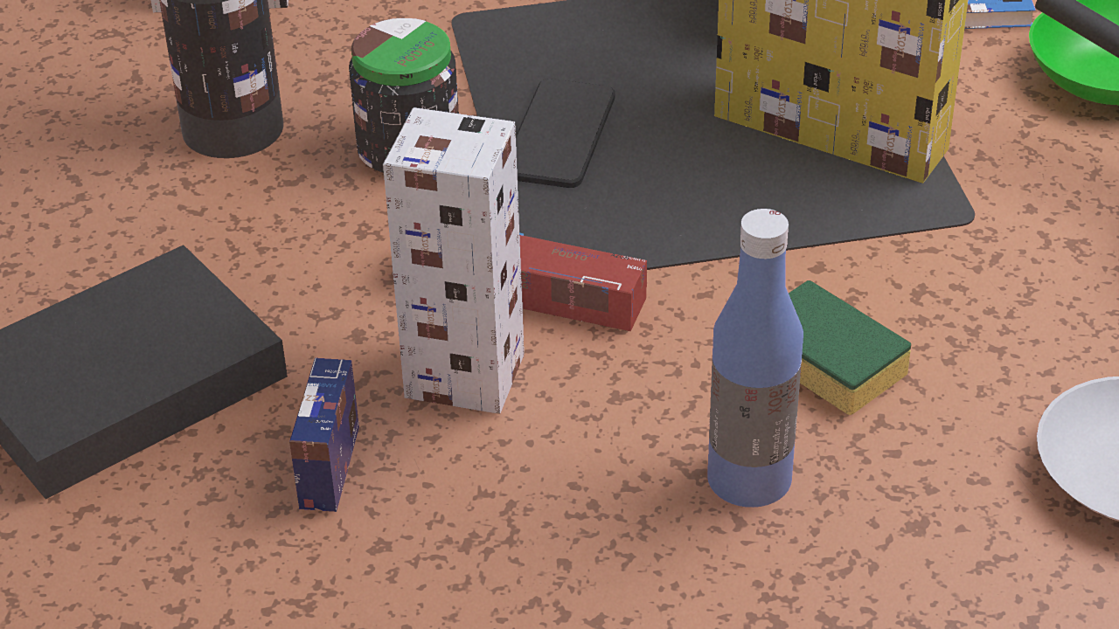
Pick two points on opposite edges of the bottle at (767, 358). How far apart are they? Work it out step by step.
True size ≈ 5.8 cm
Edge pixels: (713, 355), (801, 360)
Size in the image = sqrt((801 - 713)^2 + (360 - 355)^2) = 88 px
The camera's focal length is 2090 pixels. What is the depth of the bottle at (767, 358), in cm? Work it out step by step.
Distance = focal length * true size / size in the image = 2090 * 5.8 / 88 = 137.8 cm
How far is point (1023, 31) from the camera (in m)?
1.905
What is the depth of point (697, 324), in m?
1.609
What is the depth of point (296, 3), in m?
1.961
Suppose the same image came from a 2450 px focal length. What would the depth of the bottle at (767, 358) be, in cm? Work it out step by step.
Distance = focal length * true size / size in the image = 2450 * 5.8 / 88 = 161.5 cm
